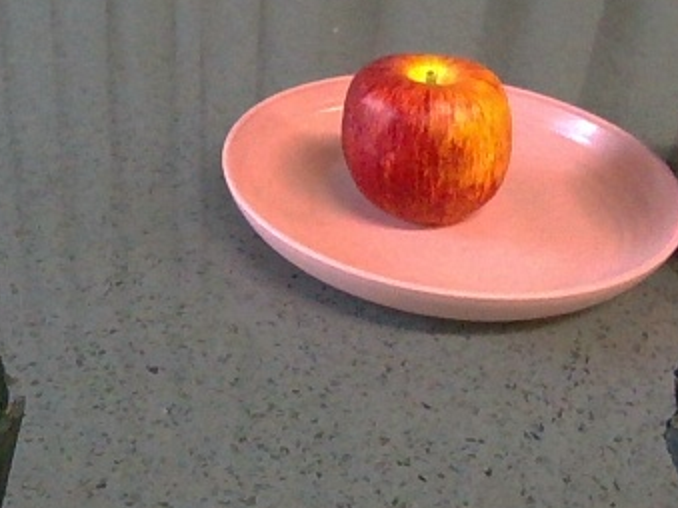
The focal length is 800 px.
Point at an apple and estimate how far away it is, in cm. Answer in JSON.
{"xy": [429, 139], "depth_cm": 31.0}
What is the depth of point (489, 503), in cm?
22.5
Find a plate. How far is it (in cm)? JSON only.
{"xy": [579, 237], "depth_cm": 33.5}
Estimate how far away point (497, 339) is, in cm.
28.7
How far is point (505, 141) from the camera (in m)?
0.324
